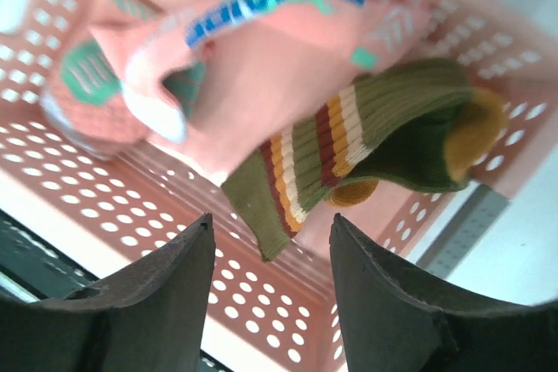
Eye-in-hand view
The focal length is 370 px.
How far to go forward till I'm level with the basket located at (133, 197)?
74 mm

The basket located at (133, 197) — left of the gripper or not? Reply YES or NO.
YES

